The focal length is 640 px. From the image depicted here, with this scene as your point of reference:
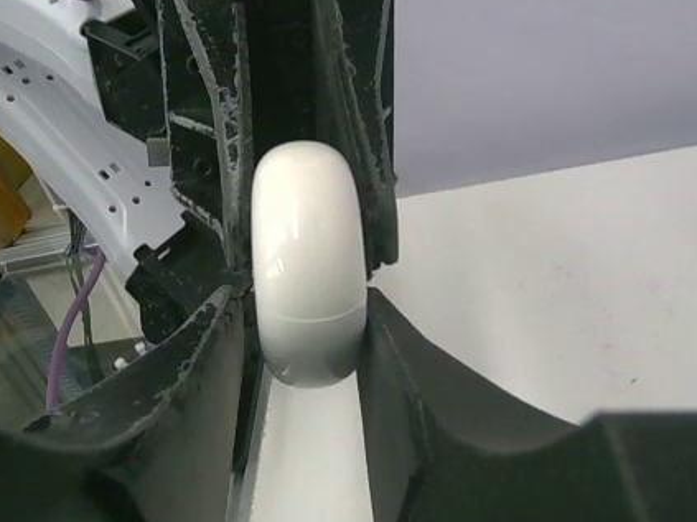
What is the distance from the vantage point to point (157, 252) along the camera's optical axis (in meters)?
0.451

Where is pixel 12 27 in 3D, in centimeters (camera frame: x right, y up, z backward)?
(-19.7, 13.7, -35.4)

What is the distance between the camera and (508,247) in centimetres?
60.6

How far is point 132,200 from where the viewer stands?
17.84 inches

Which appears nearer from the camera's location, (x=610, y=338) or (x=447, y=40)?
(x=610, y=338)

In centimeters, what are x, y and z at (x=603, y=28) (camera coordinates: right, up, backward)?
(26.6, 24.3, -67.1)

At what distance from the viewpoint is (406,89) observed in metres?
0.718

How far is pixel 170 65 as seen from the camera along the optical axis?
0.591ft

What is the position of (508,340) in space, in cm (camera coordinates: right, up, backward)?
(12.5, -6.1, -51.7)

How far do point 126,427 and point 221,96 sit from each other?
9.0 centimetres

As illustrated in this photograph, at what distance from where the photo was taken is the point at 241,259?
13.4 centimetres

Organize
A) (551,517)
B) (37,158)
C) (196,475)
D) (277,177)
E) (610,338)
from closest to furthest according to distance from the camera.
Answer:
(551,517)
(196,475)
(277,177)
(37,158)
(610,338)

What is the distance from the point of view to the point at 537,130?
74.5 cm

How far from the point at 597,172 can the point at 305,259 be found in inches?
24.54

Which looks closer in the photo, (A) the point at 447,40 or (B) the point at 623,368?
(B) the point at 623,368

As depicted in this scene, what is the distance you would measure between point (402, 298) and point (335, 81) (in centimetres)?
44.2

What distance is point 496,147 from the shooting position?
760 millimetres

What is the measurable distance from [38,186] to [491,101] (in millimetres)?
632

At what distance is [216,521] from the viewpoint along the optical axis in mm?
92

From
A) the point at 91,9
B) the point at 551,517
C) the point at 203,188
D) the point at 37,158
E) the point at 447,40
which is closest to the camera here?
the point at 551,517

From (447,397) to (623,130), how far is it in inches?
29.17

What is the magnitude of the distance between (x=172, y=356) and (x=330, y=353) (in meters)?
0.030

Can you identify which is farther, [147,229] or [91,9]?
[147,229]
